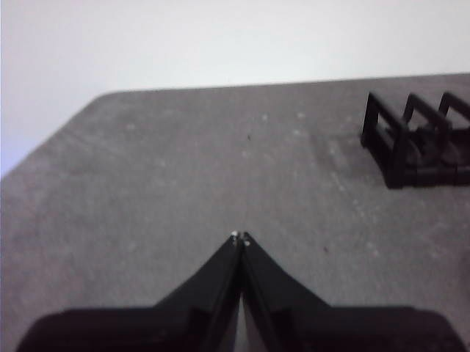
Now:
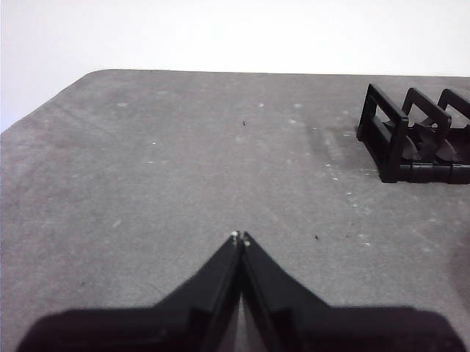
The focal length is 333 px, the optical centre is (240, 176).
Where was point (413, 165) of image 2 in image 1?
[418, 170]
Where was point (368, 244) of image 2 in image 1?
[376, 253]
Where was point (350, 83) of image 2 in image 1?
[352, 89]
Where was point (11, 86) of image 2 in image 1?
[24, 115]
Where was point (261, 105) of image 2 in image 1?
[265, 117]
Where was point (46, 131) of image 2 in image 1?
[60, 158]
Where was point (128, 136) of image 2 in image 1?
[138, 158]
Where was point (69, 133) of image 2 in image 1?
[82, 158]
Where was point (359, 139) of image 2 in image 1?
[363, 146]
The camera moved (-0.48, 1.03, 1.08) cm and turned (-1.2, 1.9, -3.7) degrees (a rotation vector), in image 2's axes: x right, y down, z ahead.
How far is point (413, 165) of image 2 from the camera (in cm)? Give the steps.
Same point in image 1: (418, 170)
Lens distortion: small
With the camera's turn undone = (418, 170) rotated by (1.2, -1.9, 3.7) degrees = (404, 174)
Shift in x = 404 − 413 = -9 px, too small to triangulate
Depth by eye ≈ 37.7 cm
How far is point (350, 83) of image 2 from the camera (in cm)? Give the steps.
Same point in image 1: (352, 89)
Lens distortion: small
With the camera's turn undone = (352, 89) rotated by (1.2, -1.9, 3.7) degrees = (346, 90)
Shift in y = 90 − 83 = 7 px, too small to triangulate
Depth by eye ≈ 68.7 cm
